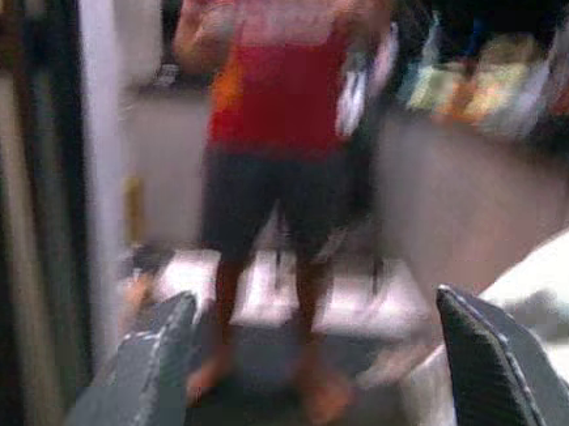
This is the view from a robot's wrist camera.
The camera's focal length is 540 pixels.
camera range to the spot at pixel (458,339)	4.0 inches
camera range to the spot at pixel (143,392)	3.0 inches
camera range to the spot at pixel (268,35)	44.1 inches
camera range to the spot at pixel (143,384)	3.0 inches
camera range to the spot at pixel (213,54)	44.7 inches
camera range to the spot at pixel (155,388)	3.0 inches
